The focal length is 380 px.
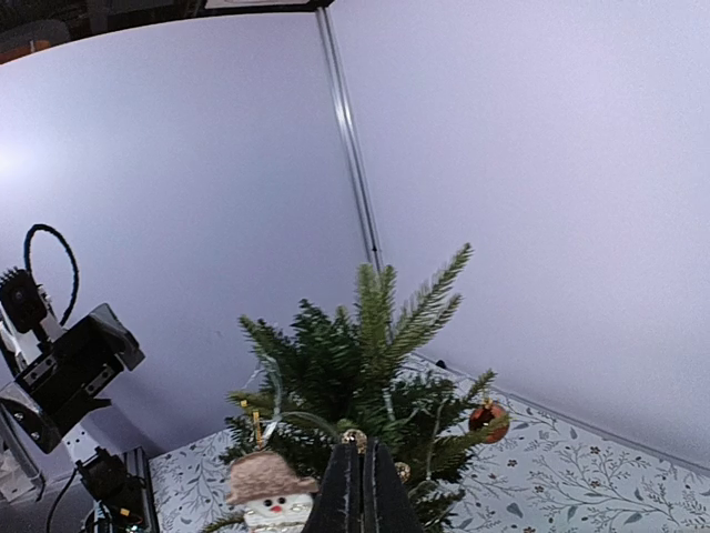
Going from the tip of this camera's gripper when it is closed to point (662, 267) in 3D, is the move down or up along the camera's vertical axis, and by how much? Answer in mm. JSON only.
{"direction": "up", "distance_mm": 49}

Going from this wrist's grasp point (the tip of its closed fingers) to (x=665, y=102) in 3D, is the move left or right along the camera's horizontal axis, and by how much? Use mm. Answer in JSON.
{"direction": "right", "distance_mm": 385}

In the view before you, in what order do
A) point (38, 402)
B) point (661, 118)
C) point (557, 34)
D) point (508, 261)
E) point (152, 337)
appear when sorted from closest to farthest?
1. point (38, 402)
2. point (661, 118)
3. point (557, 34)
4. point (508, 261)
5. point (152, 337)

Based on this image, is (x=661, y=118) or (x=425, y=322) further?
(x=661, y=118)

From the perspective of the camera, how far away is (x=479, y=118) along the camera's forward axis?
0.604 metres

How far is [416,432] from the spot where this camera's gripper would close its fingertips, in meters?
0.197

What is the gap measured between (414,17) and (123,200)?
69.9cm

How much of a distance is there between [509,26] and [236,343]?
853mm

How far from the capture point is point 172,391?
778 millimetres

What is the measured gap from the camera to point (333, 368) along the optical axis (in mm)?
277

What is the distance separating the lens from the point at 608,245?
1.551ft

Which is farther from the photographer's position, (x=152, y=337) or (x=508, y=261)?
(x=152, y=337)

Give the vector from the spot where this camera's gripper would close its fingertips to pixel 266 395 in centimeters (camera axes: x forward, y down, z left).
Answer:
(13.9, 3.3, 6.0)

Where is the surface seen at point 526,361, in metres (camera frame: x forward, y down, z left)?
(0.674, 0.189, -0.332)

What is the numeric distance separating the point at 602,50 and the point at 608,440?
0.608 meters

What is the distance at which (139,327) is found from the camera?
0.727 m

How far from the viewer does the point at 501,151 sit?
59.0 cm

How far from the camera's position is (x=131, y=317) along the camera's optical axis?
2.346 feet

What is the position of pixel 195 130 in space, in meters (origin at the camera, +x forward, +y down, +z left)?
(0.743, -0.293, 0.352)

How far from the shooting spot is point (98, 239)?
0.661 metres

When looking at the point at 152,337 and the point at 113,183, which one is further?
the point at 152,337

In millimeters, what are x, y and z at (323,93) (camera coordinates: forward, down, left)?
(891, -432, 85)

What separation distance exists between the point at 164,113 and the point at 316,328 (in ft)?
2.237

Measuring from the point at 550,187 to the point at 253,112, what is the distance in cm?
64.9

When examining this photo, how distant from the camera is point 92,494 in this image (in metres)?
0.467

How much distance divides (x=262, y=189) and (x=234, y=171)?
0.078m

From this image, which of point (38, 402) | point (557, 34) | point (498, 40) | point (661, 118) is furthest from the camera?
point (498, 40)
